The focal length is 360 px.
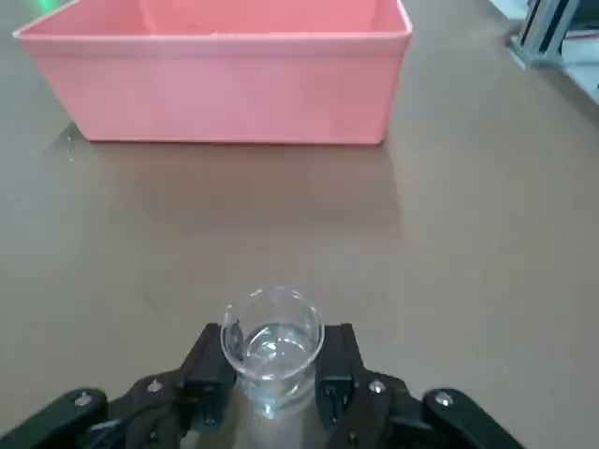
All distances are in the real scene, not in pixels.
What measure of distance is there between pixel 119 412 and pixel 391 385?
0.074 m

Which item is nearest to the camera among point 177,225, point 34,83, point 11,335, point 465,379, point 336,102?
point 465,379

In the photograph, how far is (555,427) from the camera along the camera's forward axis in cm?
17.4

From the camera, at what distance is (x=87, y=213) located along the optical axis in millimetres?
290

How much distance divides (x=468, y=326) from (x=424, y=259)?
0.175 ft

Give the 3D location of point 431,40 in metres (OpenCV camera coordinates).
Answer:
(0.192, -0.279, 0.533)

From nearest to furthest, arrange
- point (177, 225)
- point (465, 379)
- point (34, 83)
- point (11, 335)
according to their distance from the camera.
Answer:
point (465, 379) → point (11, 335) → point (177, 225) → point (34, 83)

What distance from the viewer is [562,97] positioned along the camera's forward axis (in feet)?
1.317

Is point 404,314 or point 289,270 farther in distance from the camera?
point 289,270

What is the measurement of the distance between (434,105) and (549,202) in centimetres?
16.8

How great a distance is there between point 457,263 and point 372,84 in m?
0.157

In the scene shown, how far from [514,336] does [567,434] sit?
0.051 meters

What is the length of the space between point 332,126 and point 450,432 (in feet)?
0.919

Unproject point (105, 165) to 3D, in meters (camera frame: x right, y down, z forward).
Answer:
(-0.184, -0.059, 0.336)

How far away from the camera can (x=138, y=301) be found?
0.231m

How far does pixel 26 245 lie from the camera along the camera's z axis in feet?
0.880

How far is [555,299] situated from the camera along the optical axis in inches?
8.78

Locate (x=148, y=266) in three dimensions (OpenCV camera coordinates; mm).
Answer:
(-107, 26, 251)

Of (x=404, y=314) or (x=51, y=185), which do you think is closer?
(x=404, y=314)

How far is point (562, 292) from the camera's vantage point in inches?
8.93

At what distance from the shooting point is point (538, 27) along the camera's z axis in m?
0.456

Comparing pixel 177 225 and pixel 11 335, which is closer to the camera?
pixel 11 335

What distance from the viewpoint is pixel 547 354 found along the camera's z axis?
0.199 meters
